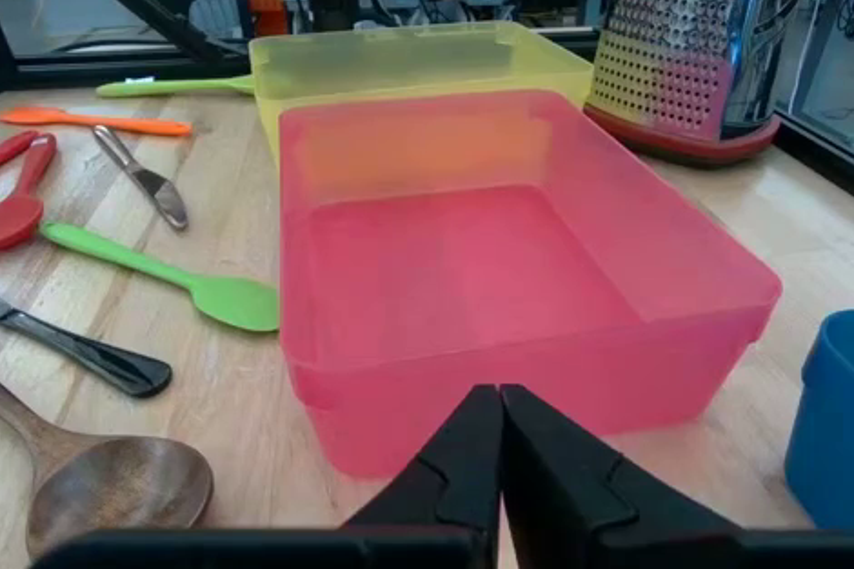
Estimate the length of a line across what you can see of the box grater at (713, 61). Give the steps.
True size: about 13.4 cm
Opposite edges: (601, 39), (774, 73)
Size in the image = sqrt((774 - 601)^2 + (73 - 39)^2) = 176 px
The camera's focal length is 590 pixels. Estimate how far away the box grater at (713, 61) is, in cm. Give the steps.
Distance from the camera = focal length * true size / size in the image = 590 * 13.4 / 176 = 44.9 cm
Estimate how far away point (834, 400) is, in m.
0.19
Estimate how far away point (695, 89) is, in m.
0.44
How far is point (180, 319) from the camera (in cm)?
31.8
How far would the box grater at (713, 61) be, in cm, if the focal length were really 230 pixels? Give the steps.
Distance from the camera = focal length * true size / size in the image = 230 * 13.4 / 176 = 17.5 cm
